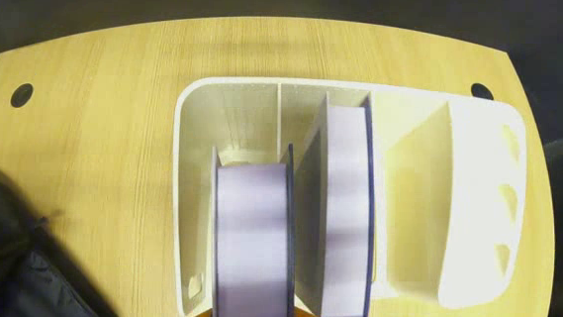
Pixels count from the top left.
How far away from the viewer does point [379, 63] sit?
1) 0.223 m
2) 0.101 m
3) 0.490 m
3) 0.490 m
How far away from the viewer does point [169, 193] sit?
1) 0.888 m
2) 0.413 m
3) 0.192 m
2) 0.413 m
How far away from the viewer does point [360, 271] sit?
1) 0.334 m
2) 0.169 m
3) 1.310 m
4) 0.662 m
2) 0.169 m
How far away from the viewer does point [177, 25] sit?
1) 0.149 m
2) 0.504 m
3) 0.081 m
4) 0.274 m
2) 0.504 m
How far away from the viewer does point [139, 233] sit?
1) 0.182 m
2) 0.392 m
2) 0.392 m
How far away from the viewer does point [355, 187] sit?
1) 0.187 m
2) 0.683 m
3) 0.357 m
1) 0.187 m
